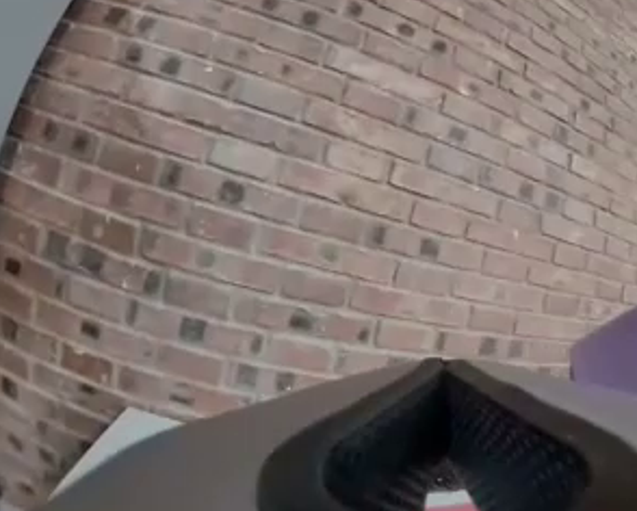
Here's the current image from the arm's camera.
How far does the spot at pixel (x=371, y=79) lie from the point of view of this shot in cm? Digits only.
55.9
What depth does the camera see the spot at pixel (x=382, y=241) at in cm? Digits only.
58.5
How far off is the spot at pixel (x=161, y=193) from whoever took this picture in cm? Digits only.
55.8
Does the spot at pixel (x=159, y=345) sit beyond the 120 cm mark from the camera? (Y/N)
N
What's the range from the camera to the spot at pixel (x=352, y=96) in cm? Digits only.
56.0
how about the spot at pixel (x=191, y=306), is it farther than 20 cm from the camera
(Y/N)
Y
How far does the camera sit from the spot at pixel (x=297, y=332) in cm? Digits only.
58.9
